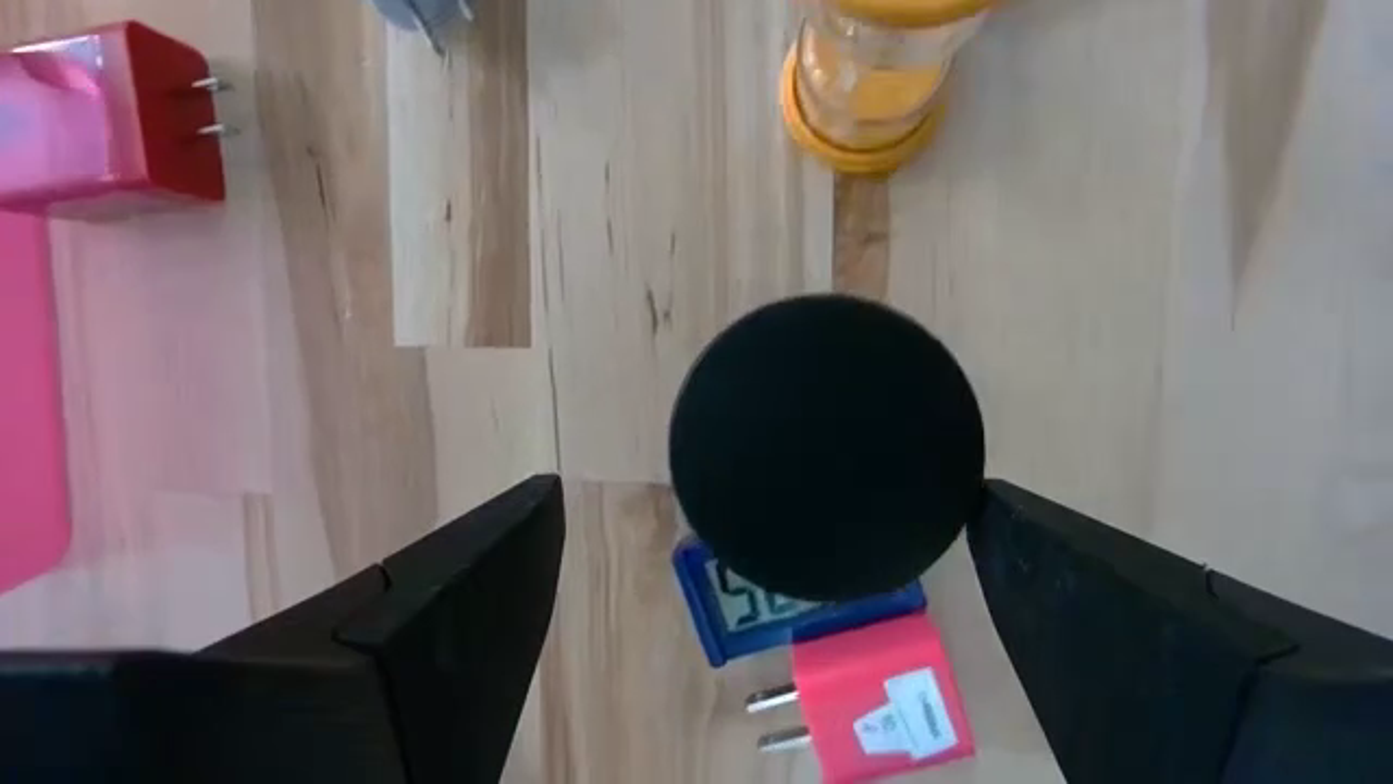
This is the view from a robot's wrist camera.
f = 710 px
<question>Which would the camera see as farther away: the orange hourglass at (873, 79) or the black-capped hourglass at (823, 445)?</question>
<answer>The orange hourglass.</answer>
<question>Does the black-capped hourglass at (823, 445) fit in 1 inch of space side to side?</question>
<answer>no</answer>
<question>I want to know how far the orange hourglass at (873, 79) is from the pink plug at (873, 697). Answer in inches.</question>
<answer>The distance is about 5.5 inches.</answer>
